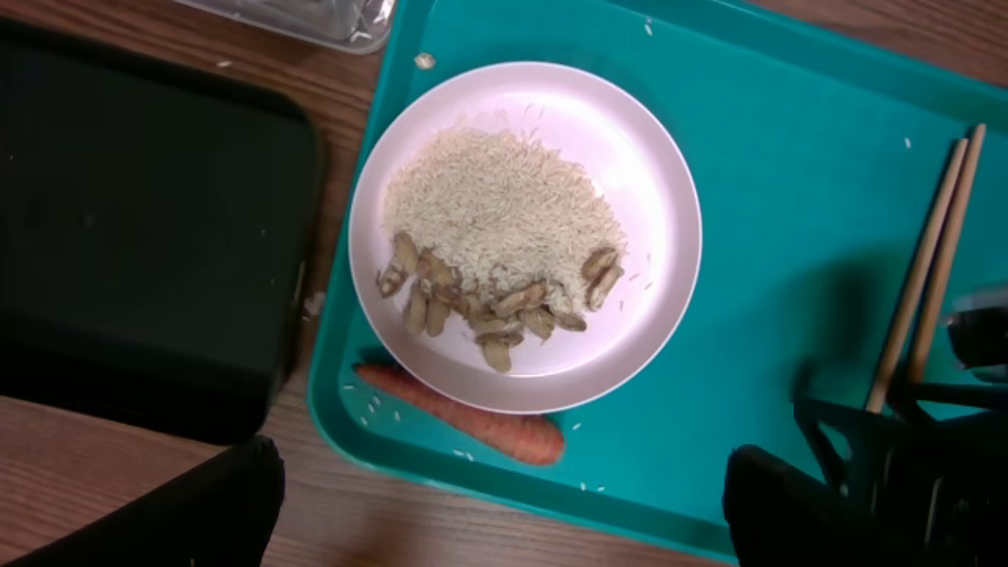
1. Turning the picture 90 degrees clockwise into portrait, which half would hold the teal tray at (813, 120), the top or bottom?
bottom
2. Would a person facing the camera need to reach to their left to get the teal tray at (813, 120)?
yes
